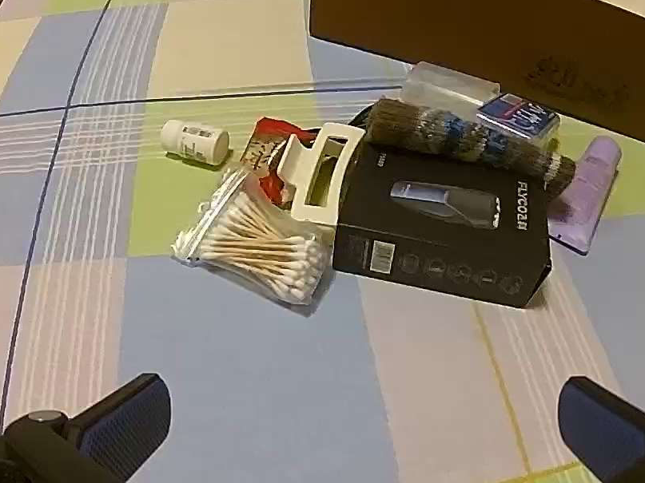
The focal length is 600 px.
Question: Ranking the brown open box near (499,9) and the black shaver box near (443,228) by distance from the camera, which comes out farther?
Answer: The brown open box

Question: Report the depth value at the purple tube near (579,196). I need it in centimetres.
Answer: Around 42.1 centimetres

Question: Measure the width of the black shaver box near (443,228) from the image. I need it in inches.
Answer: Around 3.3 inches

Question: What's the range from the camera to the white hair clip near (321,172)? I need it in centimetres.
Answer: Around 40.5 centimetres

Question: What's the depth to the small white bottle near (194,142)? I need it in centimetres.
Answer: Around 41.6 centimetres

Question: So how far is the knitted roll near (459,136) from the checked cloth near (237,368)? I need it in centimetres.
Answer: Around 19.6 centimetres

